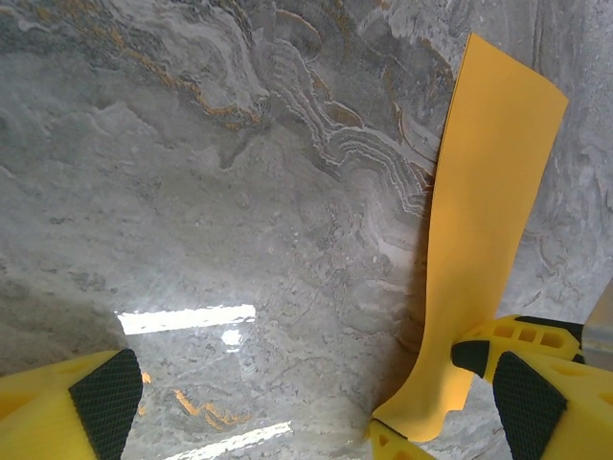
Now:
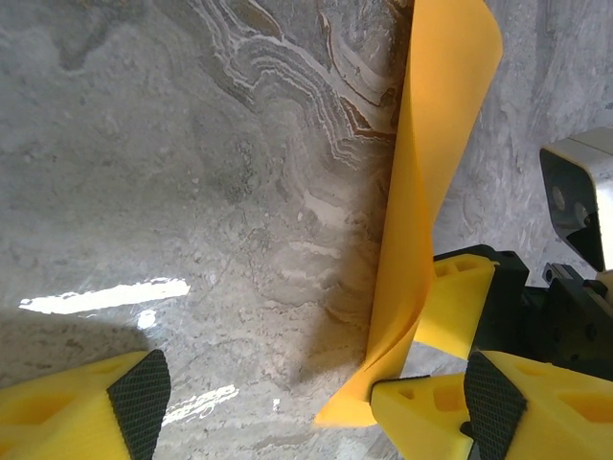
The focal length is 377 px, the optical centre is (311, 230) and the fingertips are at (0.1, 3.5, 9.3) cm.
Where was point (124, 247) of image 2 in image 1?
[246, 281]
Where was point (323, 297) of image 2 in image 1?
[394, 328]
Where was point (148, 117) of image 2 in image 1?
[268, 192]
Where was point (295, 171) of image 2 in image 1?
[371, 223]
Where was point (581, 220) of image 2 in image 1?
out of view
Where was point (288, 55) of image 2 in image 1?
[367, 137]
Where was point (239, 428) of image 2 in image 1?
[319, 434]
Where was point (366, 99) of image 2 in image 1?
[433, 161]
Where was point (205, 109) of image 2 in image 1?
[305, 183]
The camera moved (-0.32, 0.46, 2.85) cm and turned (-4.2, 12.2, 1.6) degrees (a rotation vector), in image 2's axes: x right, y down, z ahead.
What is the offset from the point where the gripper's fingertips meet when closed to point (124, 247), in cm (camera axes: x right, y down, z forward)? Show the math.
Same point in image 1: (246, 281)
Lens distortion: small
Without the rotation = (246, 281) rotated by (4.2, -12.2, -1.6) degrees = (161, 258)
Disparity in x = 161 − 124 = 37 px
Pixels from centre = 161 − 311 = -150 px
Depth = (focal length × move right − pixels from centre × move ahead) ÷ disparity = (377 × (-0.32) − (-150) × 2.85) ÷ 37 = (-120.64 − (-427.5)) ÷ 37 = 306.86 ÷ 37 = 8.3 cm
Right of the camera = (x − centre x) × depth ÷ focal length = (124 − 311) × 8.3 ÷ 377 = -4.1 cm
Down from the camera = (y − centre y) × depth ÷ focal length = (247 − 230) × 8.3 ÷ 377 = 0.4 cm
Offset = (right, down, depth) − fingertips = (-4.1, 0.4, 8.3) − (0.1, 3.5, 9.3) = (-4.2, -3.1, -1.0) cm
Would closing now pinch that exact spot? no
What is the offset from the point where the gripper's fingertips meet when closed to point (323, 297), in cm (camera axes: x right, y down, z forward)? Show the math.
Same point in image 1: (394, 328)
Lens distortion: small
Without the rotation = (394, 328) rotated by (4.2, -12.2, -1.6) degrees = (314, 296)
Disparity in x = 314 − 323 = -9 px, too small to triangulate
Depth ≈ 14.7 cm
Right of the camera = (x − centre x) × depth ÷ focal length = (323 − 311) × 14.7 ÷ 377 = 0.5 cm
Down from the camera = (y − centre y) × depth ÷ focal length = (297 − 230) × 14.7 ÷ 377 = 2.6 cm
Offset = (right, down, depth) − fingertips = (0.5, 2.6, 14.7) − (0.1, 3.5, 9.3) = (0.4, -0.9, 5.4) cm
Would closing now pinch that exact spot? no
